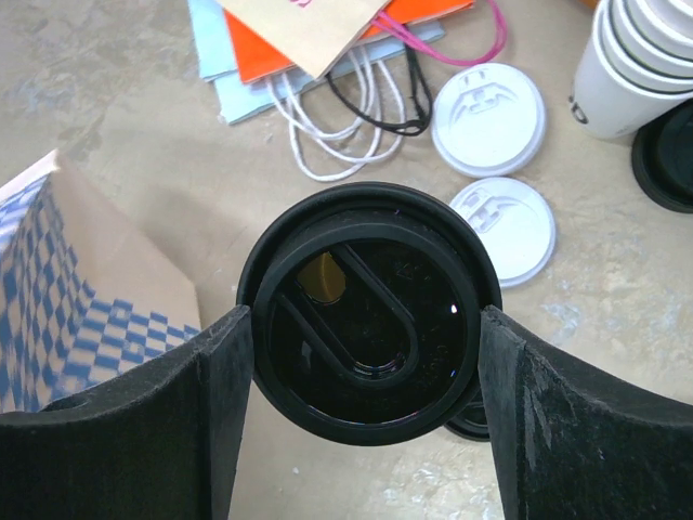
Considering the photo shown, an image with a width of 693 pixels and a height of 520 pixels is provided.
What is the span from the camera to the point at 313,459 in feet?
1.300

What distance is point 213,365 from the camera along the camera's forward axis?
0.106m

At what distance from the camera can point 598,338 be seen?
0.362m

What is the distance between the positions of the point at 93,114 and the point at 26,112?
0.074m

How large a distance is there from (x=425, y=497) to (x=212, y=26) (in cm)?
45.3

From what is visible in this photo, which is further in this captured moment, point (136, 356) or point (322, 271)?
point (136, 356)

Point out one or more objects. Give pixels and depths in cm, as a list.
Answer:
- round black plastic lid (370, 314): 16.2 cm
- speckled beige table (66, 130): 47.1 cm

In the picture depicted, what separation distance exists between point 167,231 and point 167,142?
84 millimetres

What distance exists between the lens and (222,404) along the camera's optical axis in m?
0.113

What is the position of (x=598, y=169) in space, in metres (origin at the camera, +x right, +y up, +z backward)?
(0.206, 0.074, -0.374)

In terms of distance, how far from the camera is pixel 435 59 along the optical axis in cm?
38.2

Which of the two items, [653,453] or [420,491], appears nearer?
[653,453]

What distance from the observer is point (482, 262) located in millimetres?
152

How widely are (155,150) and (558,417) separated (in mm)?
448

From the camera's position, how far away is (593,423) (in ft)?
0.224

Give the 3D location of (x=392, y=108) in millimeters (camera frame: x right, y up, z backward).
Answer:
(40, 131, -410)

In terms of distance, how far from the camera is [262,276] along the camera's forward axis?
0.521 feet

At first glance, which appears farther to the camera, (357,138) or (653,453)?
(357,138)
